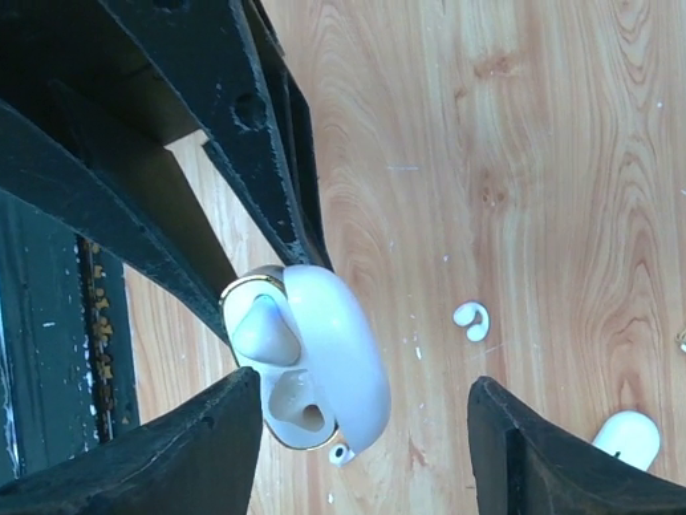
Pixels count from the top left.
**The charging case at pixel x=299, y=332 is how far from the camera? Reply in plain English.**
Looks like 15.2 cm.

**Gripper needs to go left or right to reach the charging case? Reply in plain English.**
That's left.

